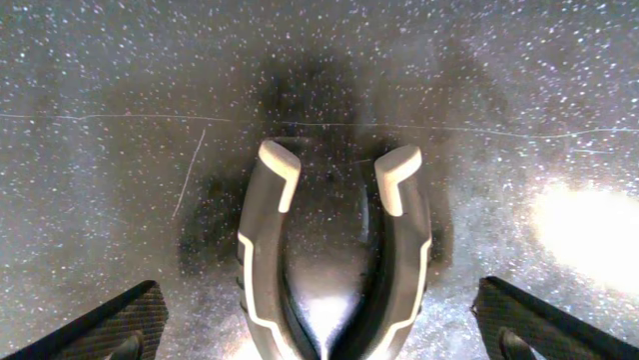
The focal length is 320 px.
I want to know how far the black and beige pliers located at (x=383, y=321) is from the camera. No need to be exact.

10 cm.

